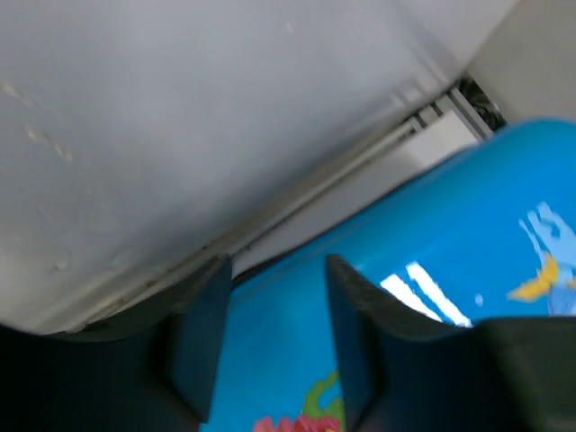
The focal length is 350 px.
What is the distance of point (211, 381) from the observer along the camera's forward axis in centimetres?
11.4

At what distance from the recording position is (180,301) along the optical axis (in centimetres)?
9.1

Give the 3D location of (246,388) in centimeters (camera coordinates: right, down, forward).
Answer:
(-2.5, 9.6, 20.0)

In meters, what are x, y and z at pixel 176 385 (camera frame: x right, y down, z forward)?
(-0.026, 0.038, 0.081)

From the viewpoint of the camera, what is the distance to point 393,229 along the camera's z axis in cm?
21.0

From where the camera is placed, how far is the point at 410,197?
8.86 inches

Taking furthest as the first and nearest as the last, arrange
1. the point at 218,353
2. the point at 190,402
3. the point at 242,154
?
the point at 242,154 > the point at 218,353 > the point at 190,402

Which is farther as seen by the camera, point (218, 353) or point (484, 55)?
point (484, 55)

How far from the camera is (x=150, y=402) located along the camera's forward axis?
0.068 metres

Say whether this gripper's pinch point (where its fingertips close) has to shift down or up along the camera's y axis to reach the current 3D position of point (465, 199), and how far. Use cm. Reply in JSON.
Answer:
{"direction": "up", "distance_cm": 2.9}

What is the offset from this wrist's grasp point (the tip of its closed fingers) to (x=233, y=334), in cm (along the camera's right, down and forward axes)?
(-2.8, 5.0, 5.7)

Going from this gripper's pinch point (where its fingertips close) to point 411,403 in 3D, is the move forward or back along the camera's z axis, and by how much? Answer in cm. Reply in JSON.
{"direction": "back", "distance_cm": 9.4}

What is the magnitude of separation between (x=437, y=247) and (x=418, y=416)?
0.165 meters

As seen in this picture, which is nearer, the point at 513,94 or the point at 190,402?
the point at 190,402

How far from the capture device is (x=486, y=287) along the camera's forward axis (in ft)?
0.665

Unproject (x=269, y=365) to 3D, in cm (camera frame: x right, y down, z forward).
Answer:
(-1.2, 8.4, 20.3)

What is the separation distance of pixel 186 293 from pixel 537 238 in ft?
0.680

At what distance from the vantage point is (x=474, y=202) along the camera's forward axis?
0.687ft

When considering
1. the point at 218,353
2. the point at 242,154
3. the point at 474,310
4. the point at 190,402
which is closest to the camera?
the point at 190,402

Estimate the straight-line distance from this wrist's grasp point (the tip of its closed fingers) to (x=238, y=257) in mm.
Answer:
273

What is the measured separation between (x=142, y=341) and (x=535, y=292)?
0.222 meters

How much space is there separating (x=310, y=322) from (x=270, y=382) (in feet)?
0.134

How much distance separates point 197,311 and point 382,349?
5.7cm

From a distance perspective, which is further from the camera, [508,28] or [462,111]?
[462,111]

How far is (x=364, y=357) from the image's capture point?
74mm

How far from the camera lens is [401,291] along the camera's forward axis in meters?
0.201

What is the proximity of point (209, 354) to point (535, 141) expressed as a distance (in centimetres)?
22.6
